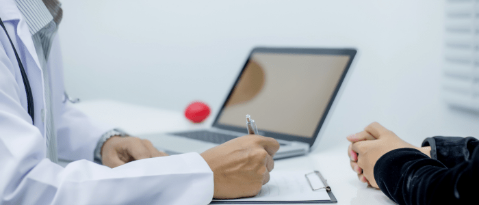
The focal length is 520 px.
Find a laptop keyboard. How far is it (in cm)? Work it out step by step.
Location: (209, 136)
Edge pixels: (172, 133), (285, 144)
Size in pixels = sqrt((285 - 172)^2 + (144 - 133)^2) = 114 px
True size: about 24.4 cm
Depth = focal length * true size / size in pixels = 520 * 24.4 / 114 = 111.3 cm
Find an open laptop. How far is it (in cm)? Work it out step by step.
Location: (272, 100)
Edge pixels: (159, 149), (354, 53)
Size in pixels = sqrt((354 - 159)^2 + (149 - 53)^2) = 217 px
True size: about 45.8 cm
Depth = focal length * true size / size in pixels = 520 * 45.8 / 217 = 109.8 cm
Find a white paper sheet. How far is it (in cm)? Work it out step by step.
Location: (289, 188)
Edge pixels: (213, 200), (324, 185)
Size in pixels = sqrt((324 - 213)^2 + (200 - 185)^2) = 112 px
True size: about 16.3 cm
Depth = focal length * true size / size in pixels = 520 * 16.3 / 112 = 75.7 cm
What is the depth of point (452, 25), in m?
1.001
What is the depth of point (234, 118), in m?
1.176
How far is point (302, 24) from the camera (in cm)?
146.2
